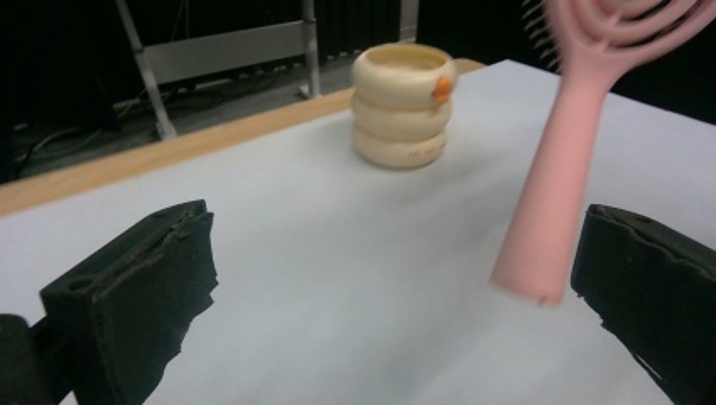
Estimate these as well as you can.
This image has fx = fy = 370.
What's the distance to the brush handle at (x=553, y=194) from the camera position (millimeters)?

161 millimeters.

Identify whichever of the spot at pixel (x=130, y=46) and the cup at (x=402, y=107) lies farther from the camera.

The spot at pixel (x=130, y=46).

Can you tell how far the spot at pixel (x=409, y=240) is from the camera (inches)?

11.8 inches.

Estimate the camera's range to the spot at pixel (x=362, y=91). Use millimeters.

343 millimeters.

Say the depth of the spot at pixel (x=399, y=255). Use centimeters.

28.7 centimeters.

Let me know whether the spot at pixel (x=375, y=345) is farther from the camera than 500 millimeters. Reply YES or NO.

NO.

